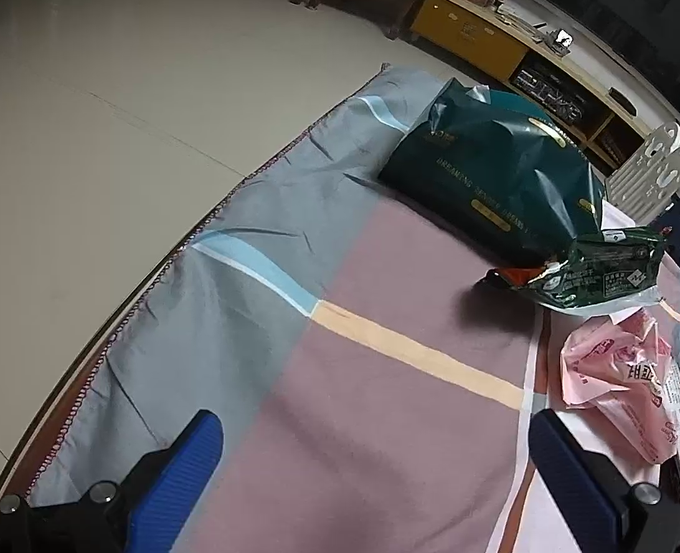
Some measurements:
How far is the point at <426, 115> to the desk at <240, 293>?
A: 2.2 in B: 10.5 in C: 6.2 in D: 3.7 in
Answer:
C: 6.2 in
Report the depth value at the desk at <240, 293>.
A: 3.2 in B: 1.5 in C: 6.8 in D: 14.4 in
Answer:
C: 6.8 in
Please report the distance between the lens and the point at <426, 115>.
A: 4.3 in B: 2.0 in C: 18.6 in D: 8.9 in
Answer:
D: 8.9 in
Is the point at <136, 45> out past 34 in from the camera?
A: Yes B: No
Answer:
A: Yes
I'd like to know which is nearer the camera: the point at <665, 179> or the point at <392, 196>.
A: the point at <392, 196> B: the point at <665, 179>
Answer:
A: the point at <392, 196>
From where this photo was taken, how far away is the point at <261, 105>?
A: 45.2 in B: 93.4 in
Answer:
A: 45.2 in
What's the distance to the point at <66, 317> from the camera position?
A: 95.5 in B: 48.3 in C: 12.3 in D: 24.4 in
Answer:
D: 24.4 in
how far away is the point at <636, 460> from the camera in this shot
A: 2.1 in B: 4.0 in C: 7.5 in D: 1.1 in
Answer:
C: 7.5 in
